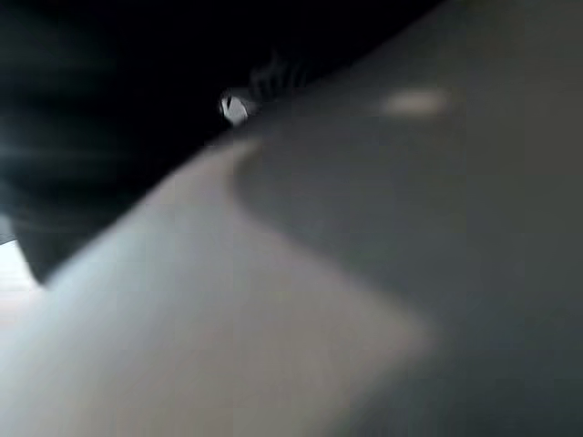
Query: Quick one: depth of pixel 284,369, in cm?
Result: 5 centimetres.
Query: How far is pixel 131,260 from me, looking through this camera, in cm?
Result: 6 centimetres.
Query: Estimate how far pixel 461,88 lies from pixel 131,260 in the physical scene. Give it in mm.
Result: 75 millimetres.
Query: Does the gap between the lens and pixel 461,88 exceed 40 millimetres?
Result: Yes.
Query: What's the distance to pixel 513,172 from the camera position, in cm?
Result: 6 centimetres.
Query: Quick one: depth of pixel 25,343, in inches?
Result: 2 inches.
